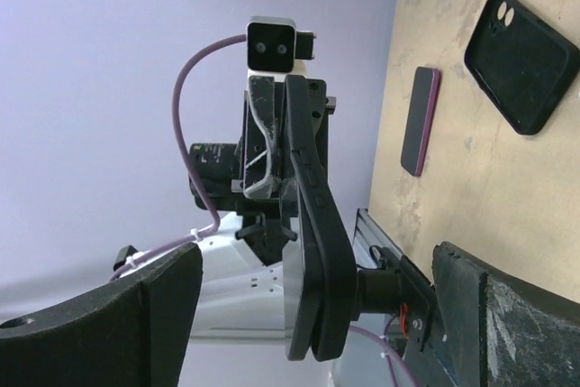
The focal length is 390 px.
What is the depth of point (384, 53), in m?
0.743
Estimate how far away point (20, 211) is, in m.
0.740
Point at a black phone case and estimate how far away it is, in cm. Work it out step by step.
Position in the image: (522, 59)
Edges: (488, 97), (546, 24)
Size in pixels = √((546 - 488)² + (97 - 24)²) = 93 px
Real size ≈ 7.9 cm
Depth = focal length × real size / size in pixels = 390 × 7.9 / 93 = 33.1 cm
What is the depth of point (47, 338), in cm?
6.5
